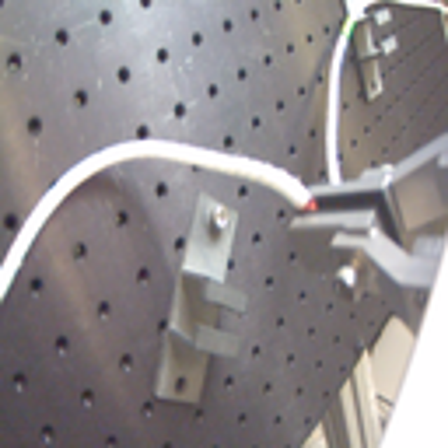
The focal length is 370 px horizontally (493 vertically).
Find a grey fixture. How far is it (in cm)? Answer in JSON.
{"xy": [201, 288], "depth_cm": 17.9}
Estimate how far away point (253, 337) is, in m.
0.234
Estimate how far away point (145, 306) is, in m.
0.188
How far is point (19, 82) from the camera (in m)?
0.145
